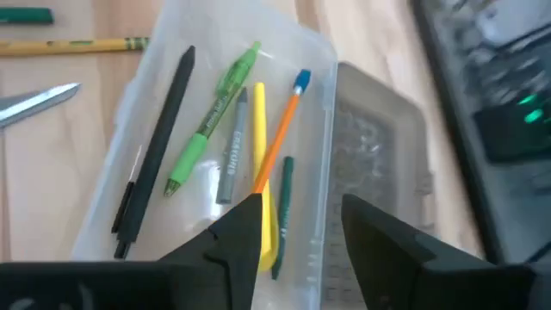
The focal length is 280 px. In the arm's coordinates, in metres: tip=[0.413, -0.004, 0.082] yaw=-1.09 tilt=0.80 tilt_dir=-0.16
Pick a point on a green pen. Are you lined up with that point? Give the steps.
Green pen: at (210, 120)
Going straight down, the gripper lands at: (217, 214)
Error right in the picture ≈ -0.013 m
Error up in the picture ≈ 0.061 m
Picture right, in the arm's axes = (cos(yaw), sin(yaw)) = (cos(-1.09), sin(-1.09)) = (0.462, -0.887)
Picture up, in the arm's axes = (-sin(yaw), cos(yaw)) = (0.887, 0.462)
Move = error right × picture right + error up × picture up = -0.013 × (0.462, -0.887) + 0.061 × (0.887, 0.462) = (0.048, 0.040) m
Goal = tip + move = (0.413, -0.004) + (0.048, 0.040) = (0.461, 0.036) m
Distance to move = √(0.048² + 0.040²) = 0.062 m
Lined up (within 0.02 m)? 0.062 ≥ 0.02, so no
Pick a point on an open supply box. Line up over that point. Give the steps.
Open supply box: at (200, 179)
Going straight down, the gripper lands at: (217, 214)
Error right in the picture ≈ -0.014 m
Error up in the picture ≈ 0.022 m
Picture right, in the arm's axes = (cos(yaw), sin(yaw)) = (cos(-1.09), sin(-1.09)) = (0.462, -0.887)
Picture up, in the arm's axes = (-sin(yaw), cos(yaw)) = (0.887, 0.462)
Move = error right × picture right + error up × picture up = -0.014 × (0.462, -0.887) + 0.022 × (0.887, 0.462) = (0.013, 0.023) m
Goal = tip + move = (0.413, -0.004) + (0.013, 0.023) = (0.426, 0.019) m
Distance to move = √(0.013² + 0.023²) = 0.026 m
Already lined up (within 0.02 m)? 0.026 ≥ 0.02, so no
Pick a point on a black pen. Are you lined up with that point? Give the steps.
Black pen: at (151, 176)
Going straight down, the gripper lands at: (217, 214)
Error right in the picture ≈ -0.045 m
Error up in the picture ≈ 0.020 m
Picture right, in the arm's axes = (cos(yaw), sin(yaw)) = (cos(-1.09), sin(-1.09)) = (0.462, -0.887)
Picture up, in the arm's axes = (-sin(yaw), cos(yaw)) = (0.887, 0.462)
Move = error right × picture right + error up × picture up = -0.045 × (0.462, -0.887) + 0.020 × (0.887, 0.462) = (-0.003, 0.049) m
Goal = tip + move = (0.413, -0.004) + (-0.003, 0.049) = (0.410, 0.045) m
Distance to move = √((-0.003)² + 0.049²) = 0.049 m
Lined up (within 0.02 m)? 0.049 ≥ 0.02, so no
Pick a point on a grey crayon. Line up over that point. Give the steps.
Grey crayon: at (232, 147)
Going straight down, the gripper lands at: (217, 214)
Error right in the picture ≈ 0.006 m
Error up in the picture ≈ 0.046 m
Picture right, in the arm's axes = (cos(yaw), sin(yaw)) = (cos(-1.09), sin(-1.09)) = (0.462, -0.887)
Picture up, in the arm's axes = (-sin(yaw), cos(yaw)) = (0.887, 0.462)
Move = error right × picture right + error up × picture up = 0.006 × (0.462, -0.887) + 0.046 × (0.887, 0.462) = (0.044, 0.016) m
Goal = tip + move = (0.413, -0.004) + (0.044, 0.016) = (0.457, 0.012) m
Distance to move = √(0.044² + 0.016²) = 0.047 m
Already lined up (within 0.02 m)? 0.047 ≥ 0.02, so no
